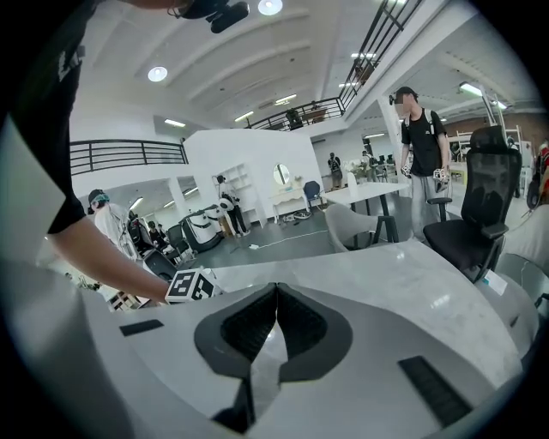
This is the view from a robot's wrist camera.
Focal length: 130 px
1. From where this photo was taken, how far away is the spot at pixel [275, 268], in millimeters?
494 millimeters
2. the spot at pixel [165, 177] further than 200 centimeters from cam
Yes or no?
yes
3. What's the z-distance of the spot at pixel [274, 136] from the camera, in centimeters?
323.9 centimeters
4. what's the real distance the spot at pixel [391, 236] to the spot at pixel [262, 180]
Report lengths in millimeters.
3298 millimeters
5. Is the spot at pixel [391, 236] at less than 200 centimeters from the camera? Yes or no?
yes
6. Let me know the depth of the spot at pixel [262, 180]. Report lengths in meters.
3.643 meters
